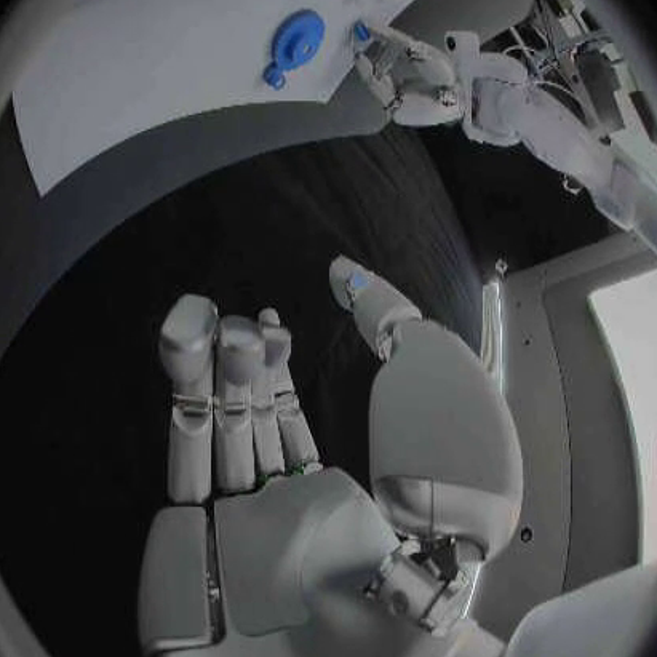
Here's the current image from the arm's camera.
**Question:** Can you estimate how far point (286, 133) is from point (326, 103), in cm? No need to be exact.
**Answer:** approximately 9 centimetres

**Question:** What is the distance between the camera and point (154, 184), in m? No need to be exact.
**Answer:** approximately 0.19 metres

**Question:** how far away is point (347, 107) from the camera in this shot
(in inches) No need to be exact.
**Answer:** approximately 15 inches

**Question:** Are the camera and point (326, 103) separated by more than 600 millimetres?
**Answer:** nope

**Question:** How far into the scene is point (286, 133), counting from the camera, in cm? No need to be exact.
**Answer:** approximately 33 centimetres

